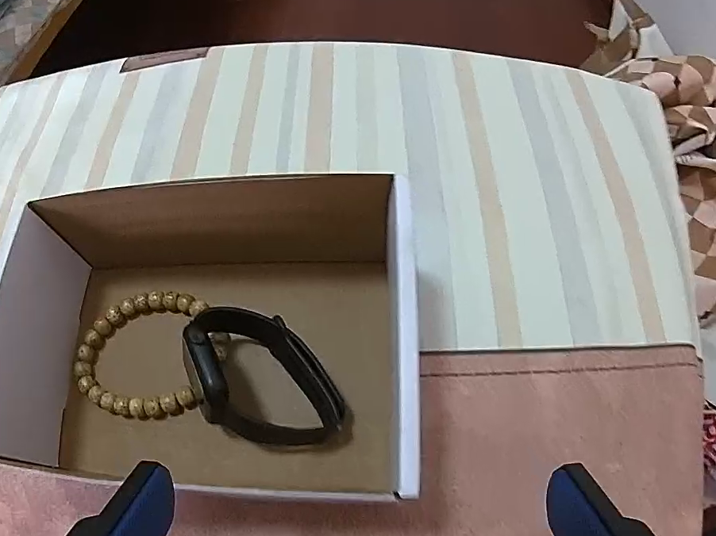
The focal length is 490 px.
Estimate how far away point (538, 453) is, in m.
0.212
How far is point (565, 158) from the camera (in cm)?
27.0
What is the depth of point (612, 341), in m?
0.229
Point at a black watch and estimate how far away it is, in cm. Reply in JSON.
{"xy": [205, 374], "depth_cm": 18.5}
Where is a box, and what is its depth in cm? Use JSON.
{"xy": [321, 253], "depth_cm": 23.3}
